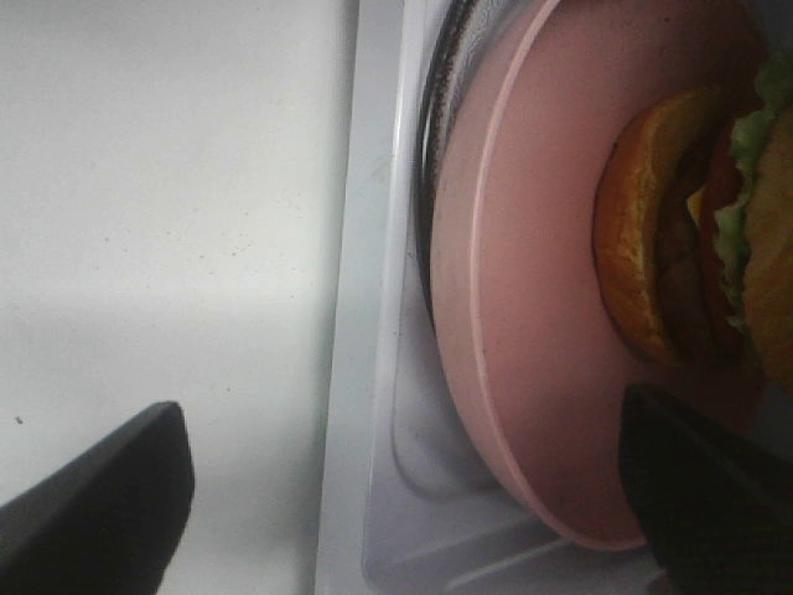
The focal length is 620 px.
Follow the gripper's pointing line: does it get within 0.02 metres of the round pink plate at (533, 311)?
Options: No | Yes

No

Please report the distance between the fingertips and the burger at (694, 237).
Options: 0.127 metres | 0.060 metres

0.127 metres

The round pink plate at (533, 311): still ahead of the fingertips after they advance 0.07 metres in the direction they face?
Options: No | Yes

Yes

